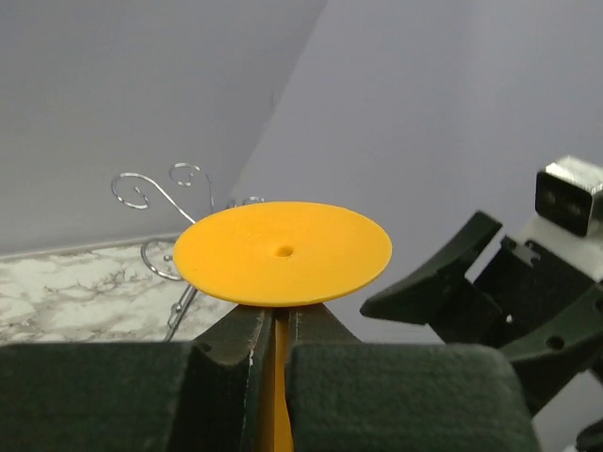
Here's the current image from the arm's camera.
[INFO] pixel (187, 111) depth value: 74.6 centimetres
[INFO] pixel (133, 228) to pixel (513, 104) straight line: 82.1 centimetres
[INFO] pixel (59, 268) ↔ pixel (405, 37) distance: 80.9 centimetres
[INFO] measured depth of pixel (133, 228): 85.0 centimetres
